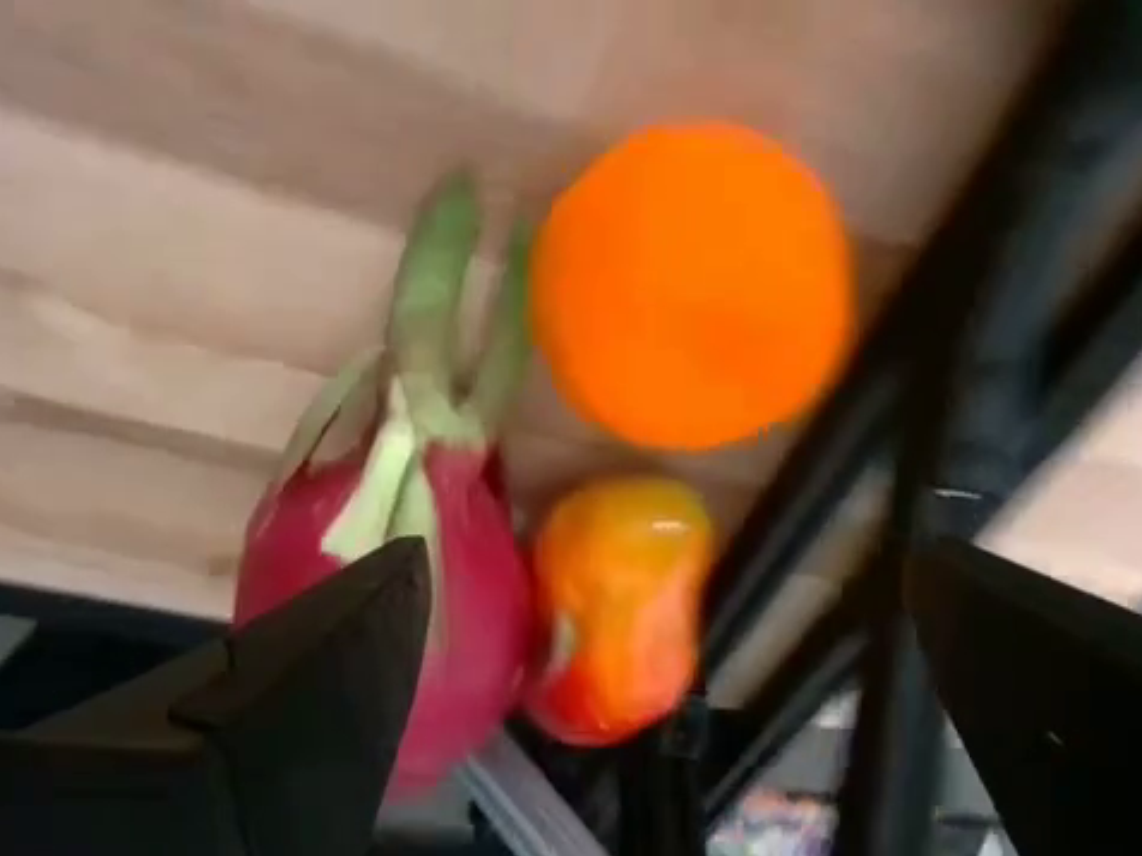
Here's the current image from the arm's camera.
Input: Which way do you tap the orange seen at (x=692, y=284), left or right in this view, to open the gap between it and the pink dragon fruit seen at (x=476, y=591)?
Output: right
Input: Which edge of the image, right or left, should be trimmed inward to remove the pink dragon fruit seen at (x=476, y=591) while keeping the orange seen at (x=692, y=284)?
Output: left
